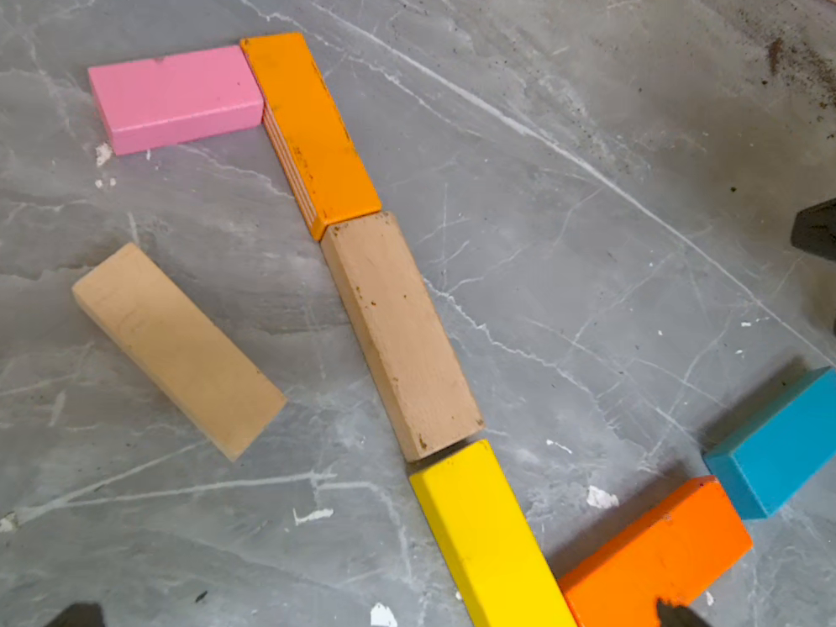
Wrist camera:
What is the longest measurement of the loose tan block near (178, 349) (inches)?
I make the loose tan block near (178, 349) about 3.0 in.
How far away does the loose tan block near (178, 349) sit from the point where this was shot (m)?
Its depth is about 0.186 m.
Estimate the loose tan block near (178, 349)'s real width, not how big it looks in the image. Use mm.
About 26 mm, judging by the image.
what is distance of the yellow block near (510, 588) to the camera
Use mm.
The yellow block near (510, 588) sits about 190 mm away.
